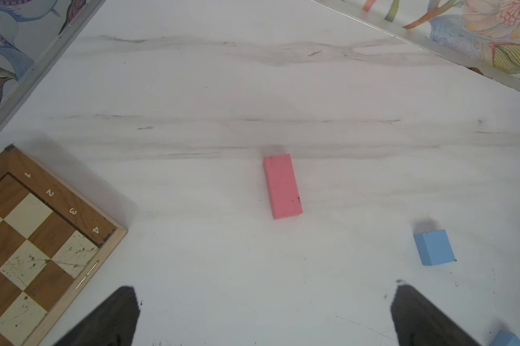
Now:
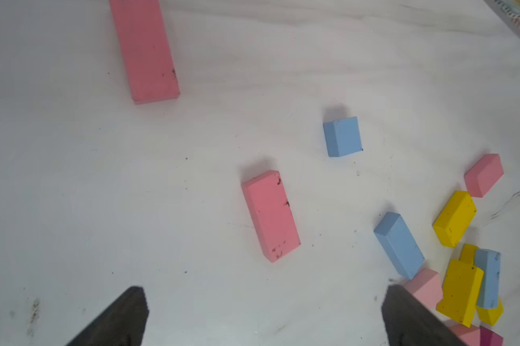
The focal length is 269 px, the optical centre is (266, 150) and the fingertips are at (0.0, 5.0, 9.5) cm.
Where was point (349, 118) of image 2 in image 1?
[438, 230]
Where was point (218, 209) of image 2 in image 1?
[330, 303]
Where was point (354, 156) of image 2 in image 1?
[448, 265]
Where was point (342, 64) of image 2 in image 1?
[425, 185]
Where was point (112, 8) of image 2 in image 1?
[263, 162]
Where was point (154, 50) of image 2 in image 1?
[288, 186]
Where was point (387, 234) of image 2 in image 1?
out of view
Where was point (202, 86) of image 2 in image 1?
[316, 207]
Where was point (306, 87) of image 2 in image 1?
[396, 205]
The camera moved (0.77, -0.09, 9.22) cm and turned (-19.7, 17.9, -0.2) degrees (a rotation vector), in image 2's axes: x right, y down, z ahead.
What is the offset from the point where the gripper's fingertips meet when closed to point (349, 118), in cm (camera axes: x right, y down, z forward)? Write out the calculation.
Same point in image 1: (438, 230)
Lens distortion: small, but non-square pixels can throw off triangulation
Depth by eye ≈ 23.9 cm
Right of the camera = (x − centre x) × depth / focal length = (349 − 266) × 23.9 / 269 = 7.4 cm
Down from the camera = (y − centre y) × depth / focal length = (118 − 150) × 23.9 / 269 = -2.8 cm
Offset = (right, down, depth) − fingertips = (7.4, -2.8, 23.9) − (0.0, 5.0, 9.5) = (7.4, -7.8, 14.4) cm
Would closing now pinch that exact spot? no
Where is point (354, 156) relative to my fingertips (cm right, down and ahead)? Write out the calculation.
Same point in image 1: (448, 265)
Lens distortion: small, but non-square pixels can throw off triangulation
Depth by eye ≈ 26.0 cm
Right of the camera = (x − centre x) × depth / focal length = (354 − 266) × 26.0 / 269 = 8.5 cm
Down from the camera = (y − centre y) × depth / focal length = (156 − 150) × 26.0 / 269 = 0.6 cm
Offset = (right, down, depth) − fingertips = (8.5, 0.6, 26.0) − (0.0, 5.0, 9.5) = (8.5, -4.4, 16.5) cm
Would closing now pinch that exact spot? no
